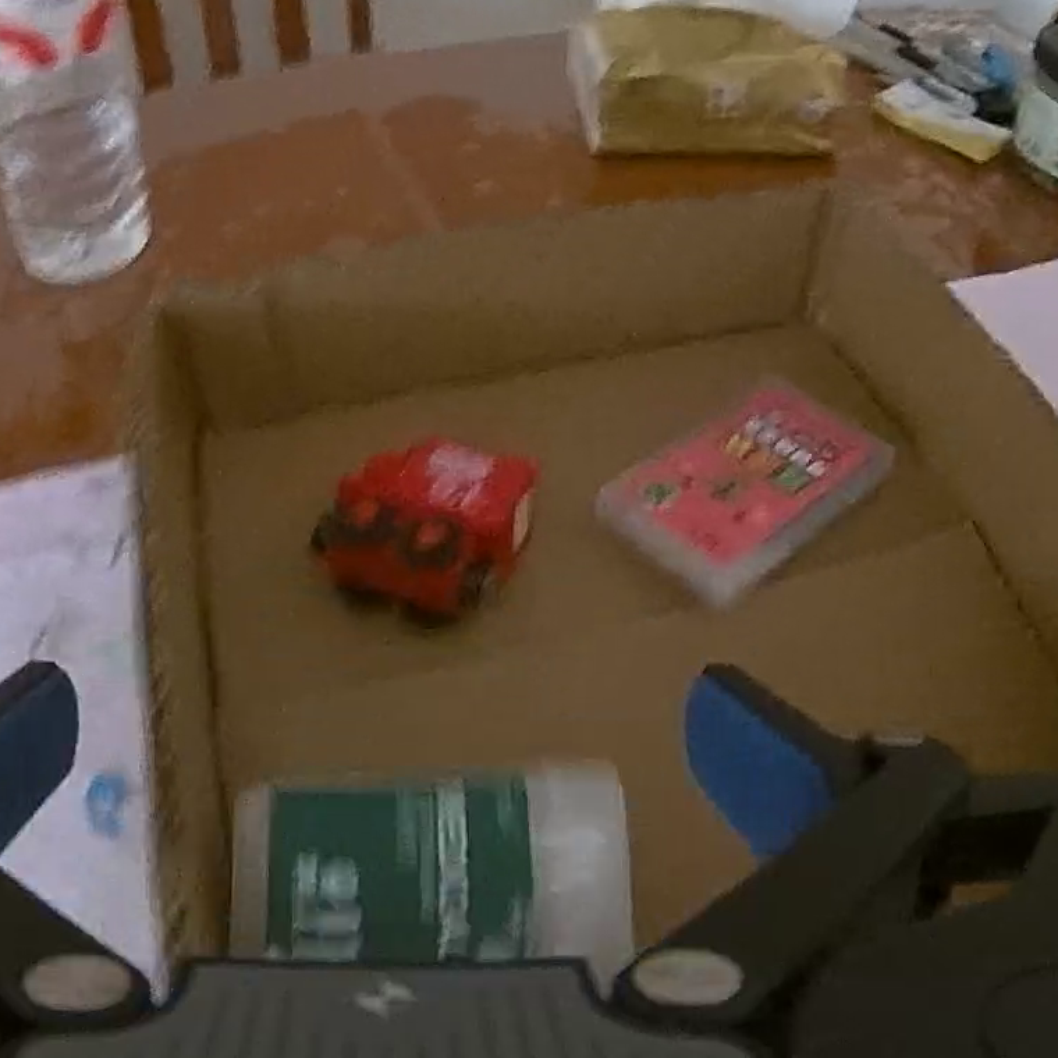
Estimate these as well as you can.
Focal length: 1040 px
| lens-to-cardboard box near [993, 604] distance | 27.2 cm |
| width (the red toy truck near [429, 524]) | 5.3 cm |
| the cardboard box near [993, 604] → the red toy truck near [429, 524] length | 17.4 cm |
